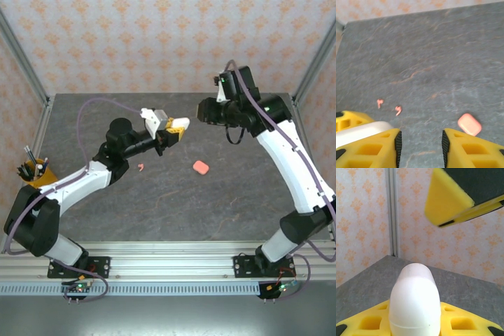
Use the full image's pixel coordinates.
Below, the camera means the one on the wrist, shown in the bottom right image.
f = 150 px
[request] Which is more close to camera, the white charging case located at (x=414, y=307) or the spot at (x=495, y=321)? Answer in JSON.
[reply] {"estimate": "white charging case located at (x=414, y=307)"}
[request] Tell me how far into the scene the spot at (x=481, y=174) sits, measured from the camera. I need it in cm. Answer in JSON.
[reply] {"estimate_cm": 8.6}
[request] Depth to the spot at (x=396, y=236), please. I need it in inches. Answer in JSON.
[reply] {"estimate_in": 31.1}
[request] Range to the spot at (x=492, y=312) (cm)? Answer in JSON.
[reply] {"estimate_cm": 47.2}
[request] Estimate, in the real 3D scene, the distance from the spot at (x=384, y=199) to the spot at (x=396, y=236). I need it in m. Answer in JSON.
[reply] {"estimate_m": 0.191}
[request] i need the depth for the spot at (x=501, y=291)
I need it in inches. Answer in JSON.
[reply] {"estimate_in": 22.3}
